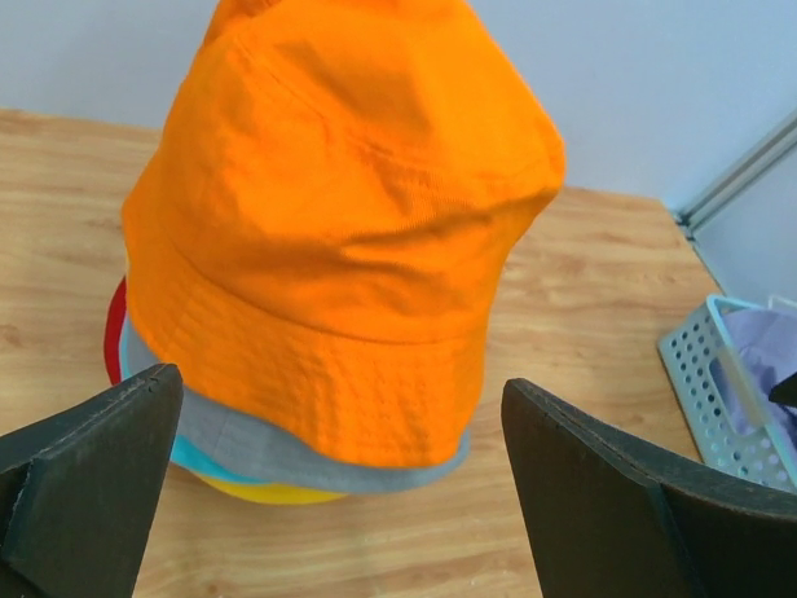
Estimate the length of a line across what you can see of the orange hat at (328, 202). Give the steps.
Actual span ≈ 14.5 cm
Endpoints: (162, 138), (501, 269)
Apparent span = sqrt((501 - 162)^2 + (269 - 138)^2) = 363 px
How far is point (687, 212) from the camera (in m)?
0.850
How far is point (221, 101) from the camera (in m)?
0.196
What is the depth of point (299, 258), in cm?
19.7
